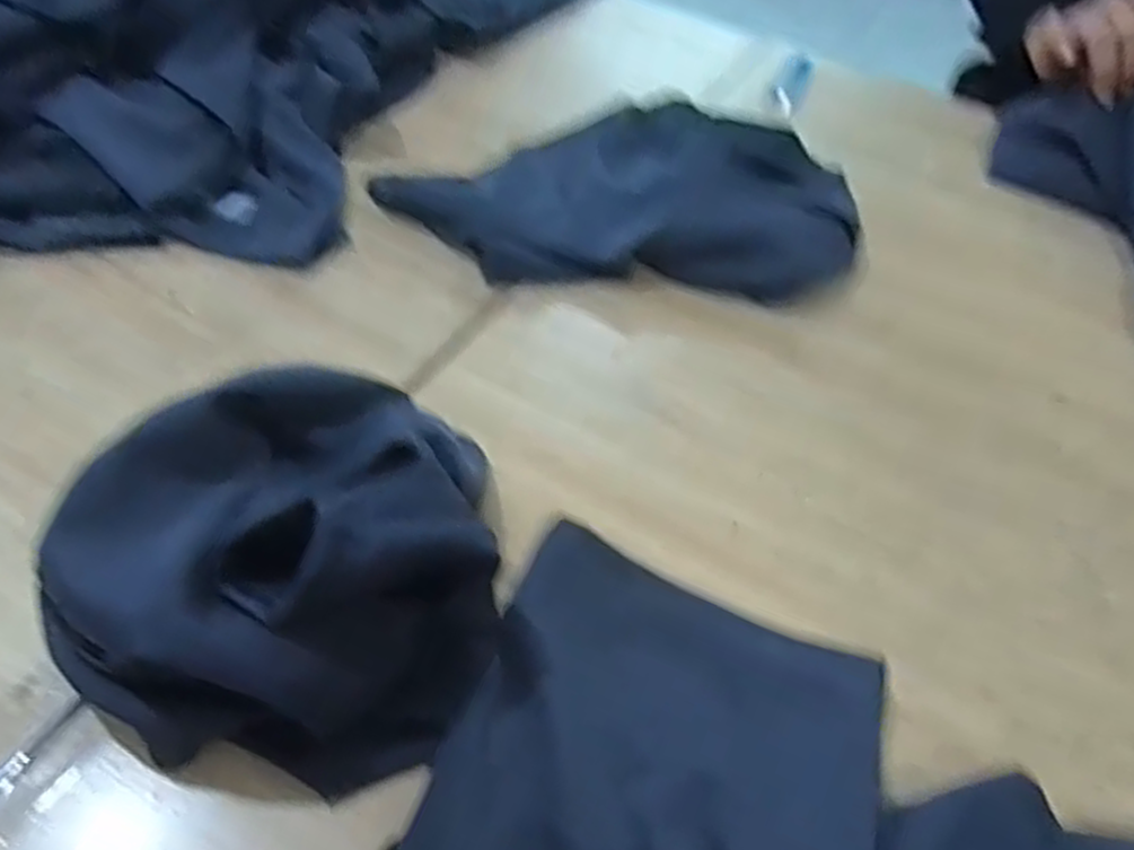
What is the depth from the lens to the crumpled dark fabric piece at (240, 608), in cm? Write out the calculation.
Edge pixels: (37, 568), (498, 568)
Physical size parallel to the image plane ≈ 23.2 cm
Apparent size = 498 − 37 = 461 px
Focal length ≈ 860 px
Distance = focal length × physical size ÷ apparent size = 860 × 23.2 ÷ 461 = 43.3 cm
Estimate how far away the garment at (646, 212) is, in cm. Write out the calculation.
Edge pixels: (367, 185), (860, 224)
Physical size parallel to the image plane ≈ 41.9 cm
Apparent size = √((860 − 367)² + (224 − 185)²) = 495 px
Distance = focal length × physical size ÷ apparent size = 860 × 41.9 ÷ 495 = 72.8 cm
